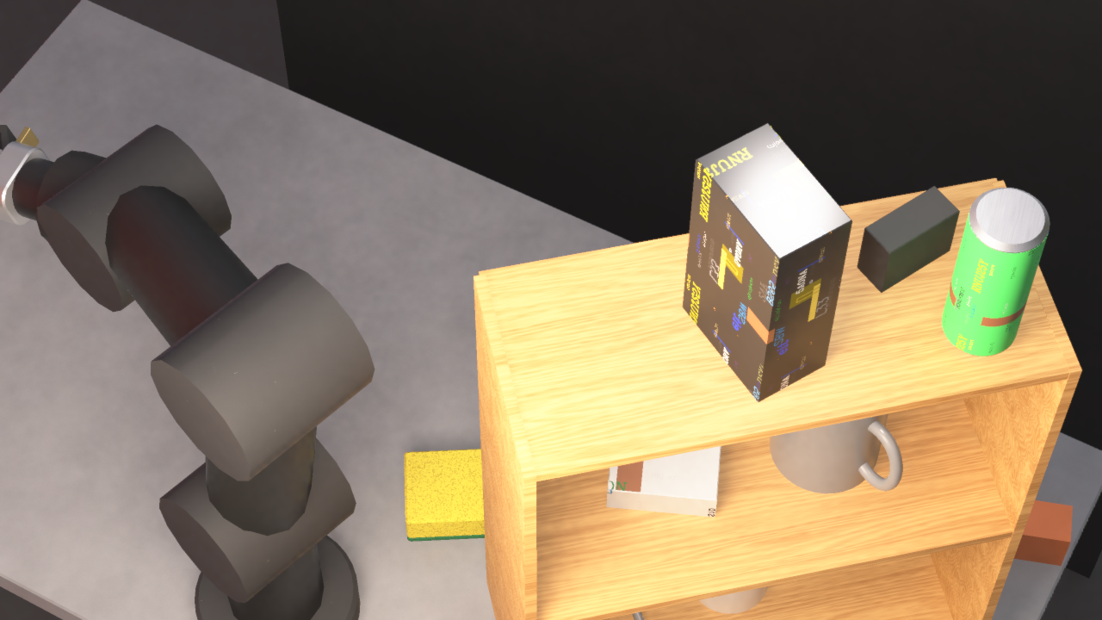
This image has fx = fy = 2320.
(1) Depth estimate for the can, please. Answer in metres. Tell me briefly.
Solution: The depth at the can is 1.53 m.
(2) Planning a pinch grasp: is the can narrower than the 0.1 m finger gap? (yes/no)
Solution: yes
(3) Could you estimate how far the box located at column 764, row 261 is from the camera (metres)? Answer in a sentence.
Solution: The depth at the box located at column 764, row 261 is 1.48 m.
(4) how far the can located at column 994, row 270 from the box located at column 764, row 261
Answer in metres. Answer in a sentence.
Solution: Between the can located at column 994, row 270 and the box located at column 764, row 261, the distance is 0.17 m.
